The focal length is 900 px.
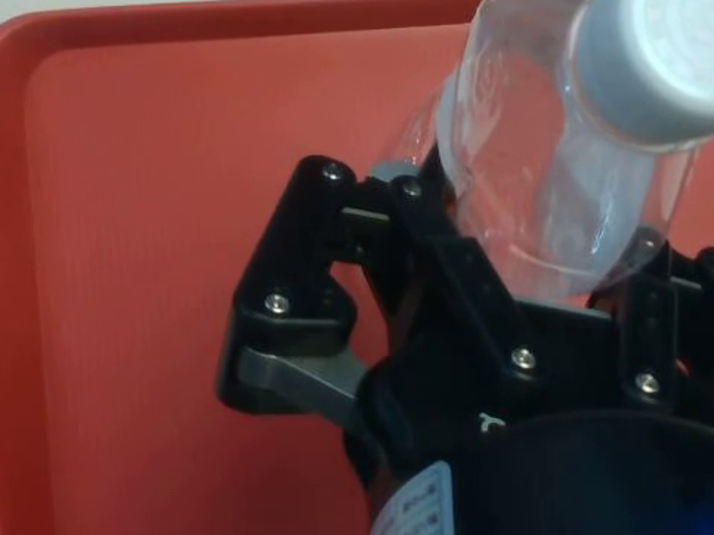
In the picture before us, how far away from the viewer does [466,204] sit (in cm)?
19.9

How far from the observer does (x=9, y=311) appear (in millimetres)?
338

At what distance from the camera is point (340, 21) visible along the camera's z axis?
0.377 m

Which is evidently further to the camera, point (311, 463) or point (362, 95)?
point (362, 95)

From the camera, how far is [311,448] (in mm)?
352

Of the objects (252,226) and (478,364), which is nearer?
(478,364)

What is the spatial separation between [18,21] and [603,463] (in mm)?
312

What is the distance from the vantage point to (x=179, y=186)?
1.196 feet

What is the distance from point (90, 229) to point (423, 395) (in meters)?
0.246

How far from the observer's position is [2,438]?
32.6cm

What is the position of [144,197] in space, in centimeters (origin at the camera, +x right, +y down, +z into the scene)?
(-8.4, -2.8, 36.3)

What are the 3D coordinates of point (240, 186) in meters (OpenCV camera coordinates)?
(-0.047, -0.032, 0.366)

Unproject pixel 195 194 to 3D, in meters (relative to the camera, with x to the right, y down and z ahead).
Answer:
(-0.064, -0.029, 0.364)

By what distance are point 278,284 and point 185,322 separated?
0.648 feet

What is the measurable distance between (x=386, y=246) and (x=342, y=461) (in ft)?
0.593

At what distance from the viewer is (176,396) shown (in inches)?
13.82

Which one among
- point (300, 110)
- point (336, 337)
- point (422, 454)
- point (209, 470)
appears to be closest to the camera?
point (422, 454)

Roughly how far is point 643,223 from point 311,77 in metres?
0.217

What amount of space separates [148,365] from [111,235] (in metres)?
0.053

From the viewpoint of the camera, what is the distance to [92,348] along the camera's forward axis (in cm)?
35.2

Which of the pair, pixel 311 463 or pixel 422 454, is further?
pixel 311 463

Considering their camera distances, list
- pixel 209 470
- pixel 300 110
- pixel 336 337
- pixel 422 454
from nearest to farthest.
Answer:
pixel 422 454 < pixel 336 337 < pixel 209 470 < pixel 300 110

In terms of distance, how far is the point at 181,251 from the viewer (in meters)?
0.360
